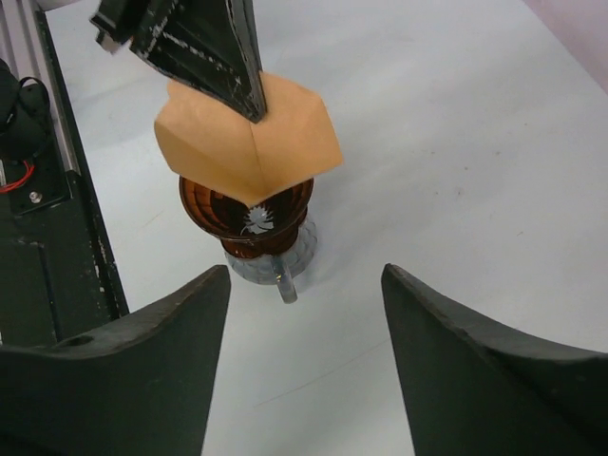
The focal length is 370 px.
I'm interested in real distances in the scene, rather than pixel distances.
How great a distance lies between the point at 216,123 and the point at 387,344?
29.6 cm

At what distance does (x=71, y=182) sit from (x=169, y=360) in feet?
1.626

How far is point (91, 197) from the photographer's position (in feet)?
1.587

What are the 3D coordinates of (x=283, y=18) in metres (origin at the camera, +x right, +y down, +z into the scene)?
(-0.038, -0.330, 0.575)

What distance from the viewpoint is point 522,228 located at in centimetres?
45.4

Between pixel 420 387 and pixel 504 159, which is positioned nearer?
pixel 420 387

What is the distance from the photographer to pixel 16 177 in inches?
18.81

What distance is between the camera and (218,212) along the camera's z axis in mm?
325

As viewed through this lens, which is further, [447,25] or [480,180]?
[447,25]

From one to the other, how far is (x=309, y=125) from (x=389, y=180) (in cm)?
25.7

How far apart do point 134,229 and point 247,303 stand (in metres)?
0.173

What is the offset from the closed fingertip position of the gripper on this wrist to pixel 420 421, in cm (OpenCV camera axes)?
(3.1, 3.3, -5.3)

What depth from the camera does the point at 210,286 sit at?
118mm

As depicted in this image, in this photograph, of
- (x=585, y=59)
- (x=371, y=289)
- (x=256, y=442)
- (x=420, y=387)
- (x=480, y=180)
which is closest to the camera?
(x=420, y=387)

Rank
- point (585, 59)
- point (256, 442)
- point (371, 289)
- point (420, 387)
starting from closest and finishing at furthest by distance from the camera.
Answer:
point (420, 387) < point (256, 442) < point (371, 289) < point (585, 59)

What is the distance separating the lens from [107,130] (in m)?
0.512

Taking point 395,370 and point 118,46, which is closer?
point 118,46

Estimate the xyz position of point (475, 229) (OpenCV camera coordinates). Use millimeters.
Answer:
(205, -1, 454)

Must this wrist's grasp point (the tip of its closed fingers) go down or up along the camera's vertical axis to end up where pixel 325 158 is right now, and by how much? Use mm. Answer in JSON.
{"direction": "up", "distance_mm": 63}

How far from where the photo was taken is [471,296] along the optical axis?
427 mm

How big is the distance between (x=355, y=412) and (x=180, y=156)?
31.1 cm

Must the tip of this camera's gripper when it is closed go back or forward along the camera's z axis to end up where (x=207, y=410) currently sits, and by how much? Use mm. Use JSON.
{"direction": "back", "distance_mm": 37}

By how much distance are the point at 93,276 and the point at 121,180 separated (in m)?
0.131

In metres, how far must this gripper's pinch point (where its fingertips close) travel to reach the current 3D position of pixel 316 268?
0.293

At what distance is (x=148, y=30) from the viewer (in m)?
0.199

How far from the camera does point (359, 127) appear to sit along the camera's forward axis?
505mm

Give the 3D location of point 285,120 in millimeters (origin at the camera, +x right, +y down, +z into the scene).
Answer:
(-15, -74, 250)
